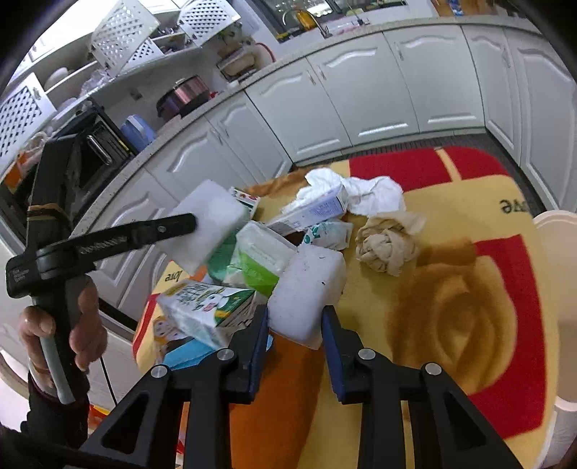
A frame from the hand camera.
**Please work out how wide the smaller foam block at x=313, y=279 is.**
3.9 cm

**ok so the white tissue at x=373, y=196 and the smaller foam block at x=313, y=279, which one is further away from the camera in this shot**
The white tissue

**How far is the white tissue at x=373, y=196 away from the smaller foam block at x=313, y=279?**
13.5 cm

